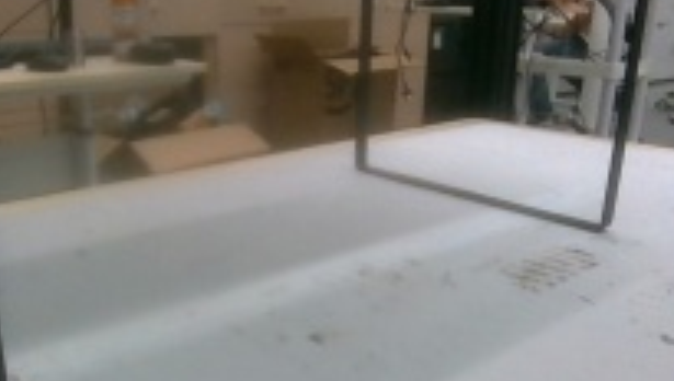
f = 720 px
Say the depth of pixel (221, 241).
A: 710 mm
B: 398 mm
B
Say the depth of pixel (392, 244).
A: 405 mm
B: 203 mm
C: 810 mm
A
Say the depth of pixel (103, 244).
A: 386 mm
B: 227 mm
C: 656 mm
A
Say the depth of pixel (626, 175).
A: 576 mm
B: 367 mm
A
